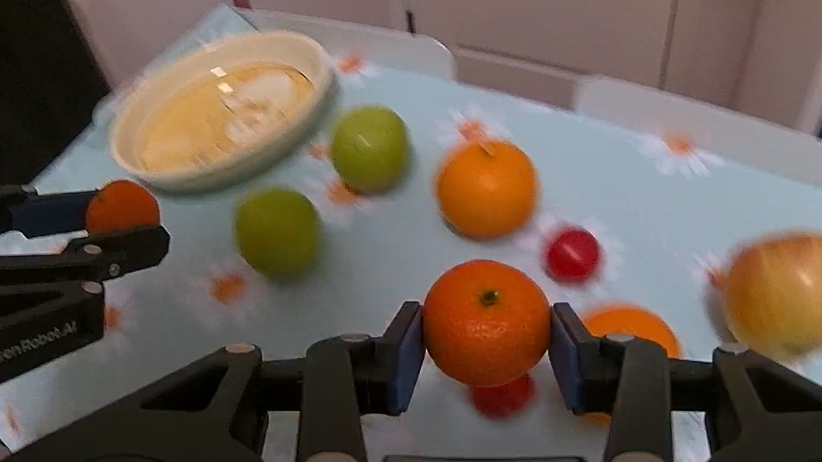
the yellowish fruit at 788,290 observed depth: 20.4 centimeters
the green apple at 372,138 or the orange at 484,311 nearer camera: the orange
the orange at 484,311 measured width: 3.2 centimeters
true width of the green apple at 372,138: 5.1 centimeters
